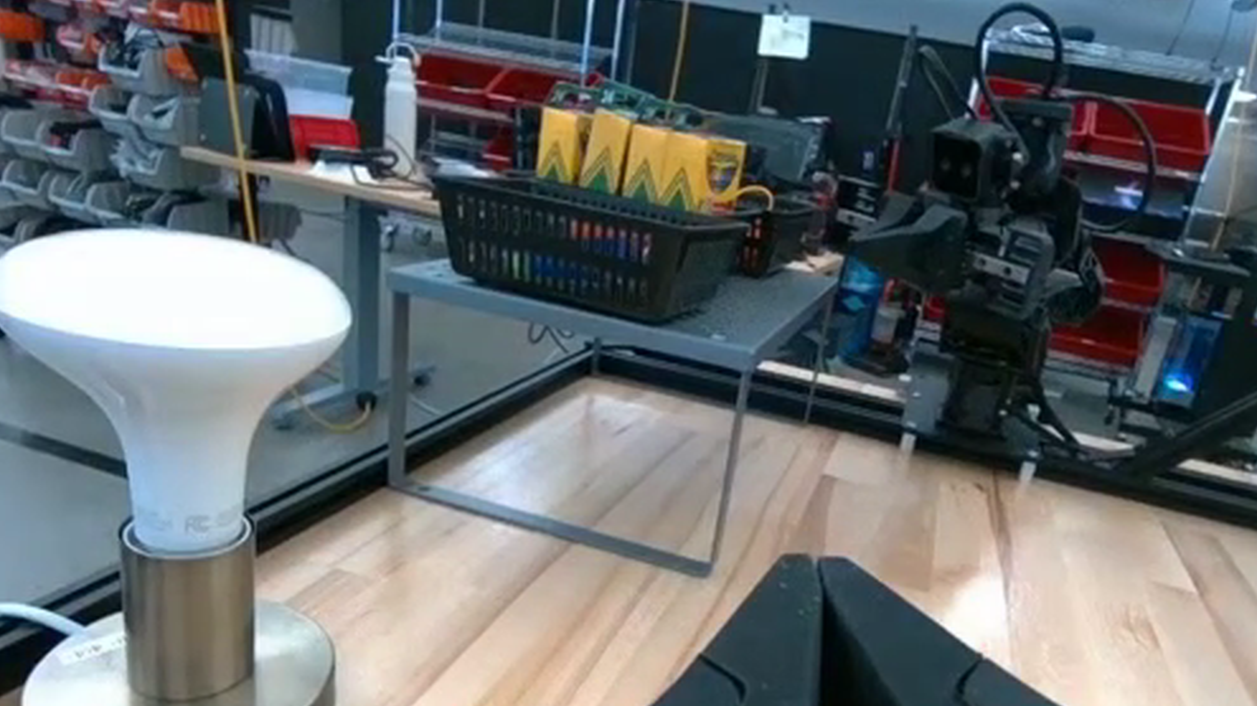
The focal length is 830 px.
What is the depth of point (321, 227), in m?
3.241
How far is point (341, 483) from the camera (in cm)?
47.3
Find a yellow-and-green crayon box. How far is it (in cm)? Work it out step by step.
Position in the image: (565, 128)
Edges: (553, 181), (567, 111)
Size in pixels = √((567 − 553)² + (181 − 111)²) = 71 px
Actual size ≈ 4.6 cm
Depth = focal length × actual size / size in pixels = 830 × 4.6 / 71 = 53.8 cm
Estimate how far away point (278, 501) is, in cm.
43.7
